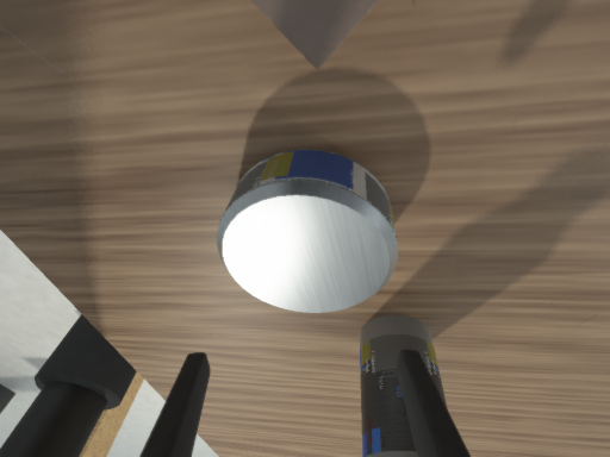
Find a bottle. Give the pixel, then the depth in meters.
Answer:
(384, 384), 0.190 meters

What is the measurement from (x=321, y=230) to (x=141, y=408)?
113.23 inches

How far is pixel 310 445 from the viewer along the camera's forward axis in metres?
0.44

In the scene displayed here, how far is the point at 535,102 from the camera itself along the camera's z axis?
0.405 ft

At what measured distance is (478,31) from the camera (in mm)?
110

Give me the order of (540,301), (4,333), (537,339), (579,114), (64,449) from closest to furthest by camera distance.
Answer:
(579,114) < (540,301) < (537,339) < (64,449) < (4,333)

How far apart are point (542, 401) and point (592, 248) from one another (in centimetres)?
19.5

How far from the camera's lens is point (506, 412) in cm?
30.4

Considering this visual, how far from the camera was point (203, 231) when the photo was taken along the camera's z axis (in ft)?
0.62

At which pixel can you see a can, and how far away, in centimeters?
[309,232], 13.3 centimeters

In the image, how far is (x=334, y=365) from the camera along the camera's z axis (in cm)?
28.0

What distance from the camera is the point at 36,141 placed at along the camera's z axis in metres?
0.16

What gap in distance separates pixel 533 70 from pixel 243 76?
0.11 m

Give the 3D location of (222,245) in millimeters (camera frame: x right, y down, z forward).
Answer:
(-38, 8, 145)

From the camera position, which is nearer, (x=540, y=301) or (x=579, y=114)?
(x=579, y=114)

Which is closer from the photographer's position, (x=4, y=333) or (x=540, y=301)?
(x=540, y=301)

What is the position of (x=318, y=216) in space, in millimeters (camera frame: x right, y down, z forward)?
(6, -5, 127)

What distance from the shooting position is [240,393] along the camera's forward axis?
0.34 m

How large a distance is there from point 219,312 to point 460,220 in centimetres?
18.1
